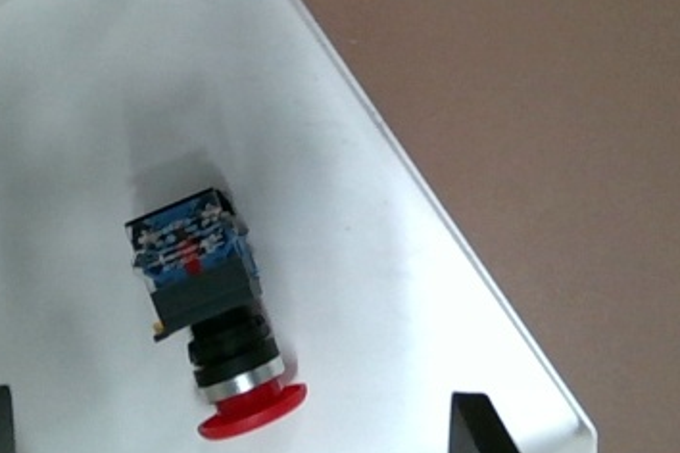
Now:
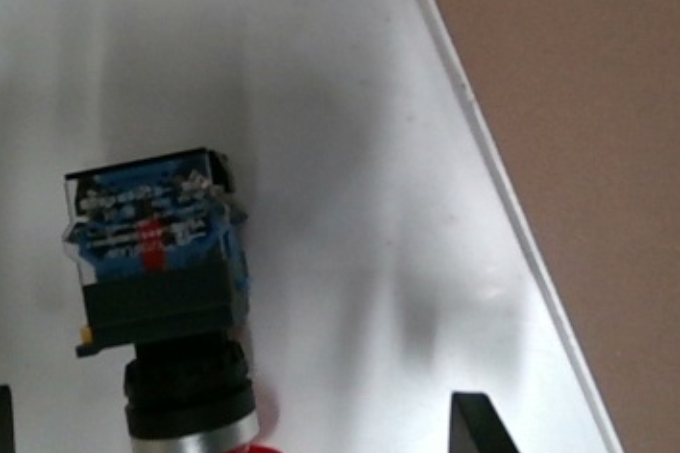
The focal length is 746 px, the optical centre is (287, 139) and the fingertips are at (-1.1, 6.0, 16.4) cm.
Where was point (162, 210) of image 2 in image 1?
[192, 233]
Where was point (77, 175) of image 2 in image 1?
[132, 222]
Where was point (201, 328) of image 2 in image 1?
[233, 304]
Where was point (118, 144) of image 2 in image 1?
[149, 196]
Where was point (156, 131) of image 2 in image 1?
[173, 182]
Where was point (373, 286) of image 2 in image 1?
[344, 259]
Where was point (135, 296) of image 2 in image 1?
[185, 293]
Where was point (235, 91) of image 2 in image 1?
[222, 145]
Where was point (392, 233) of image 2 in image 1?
[349, 220]
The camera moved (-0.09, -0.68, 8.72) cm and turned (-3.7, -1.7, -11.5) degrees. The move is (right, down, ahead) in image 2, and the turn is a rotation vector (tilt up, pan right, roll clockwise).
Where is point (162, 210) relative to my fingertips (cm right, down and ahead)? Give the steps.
In image 1: (192, 233)
Lens distortion: small
Without the rotation = (192, 233) rotated by (3.7, 1.7, 11.5) degrees = (203, 166)
Disparity in y = 166 - 210 = -44 px
Pixels from centre = 166 - 139 = 27 px
Depth = (focal length · move down - pixels from centre · move ahead) / disparity = (746 · (-0.68) - 27 · 8.72) / (-44) = (-507.28 - 235.44) / (-44) = -742.72 / (-44) = 16.9 cm
Right of the camera = (x - centre x) · depth / focal length = (162 - 287) · 16.9 / 746 = -2.8 cm
Down from the camera = (y - centre y) · depth / focal length = (210 - 139) · 16.9 / 746 = 1.6 cm
From the fingertips = (right, down, depth) - fingertips = (-2.8, 1.6, 16.9) - (-1.1, 6.0, 16.4) = (-1.7, -4.4, 0.5) cm
Between the fingers? no
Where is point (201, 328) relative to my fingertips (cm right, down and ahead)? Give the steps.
In image 1: (233, 304)
Lens distortion: small
Without the rotation = (233, 304) rotated by (3.7, 1.7, 11.5) degrees = (229, 242)
Disparity in y = 242 - 328 = -86 px
Pixels from centre = 242 - 139 = 103 px
Depth = (focal length · move down - pixels from centre · move ahead) / disparity = (746 · (-0.68) - 103 · 8.72) / (-86) = (-507.28 - 898.16) / (-86) = -1405.44 / (-86) = 16.3 cm
Right of the camera = (x - centre x) · depth / focal length = (201 - 287) · 16.3 / 746 = -1.9 cm
Down from the camera = (y - centre y) · depth / focal length = (328 - 139) · 16.3 / 746 = 4.1 cm
From the fingertips = (right, down, depth) - fingertips = (-1.9, 4.1, 16.3) - (-1.1, 6.0, 16.4) = (-0.8, -1.9, -0.1) cm
Between the fingers? no
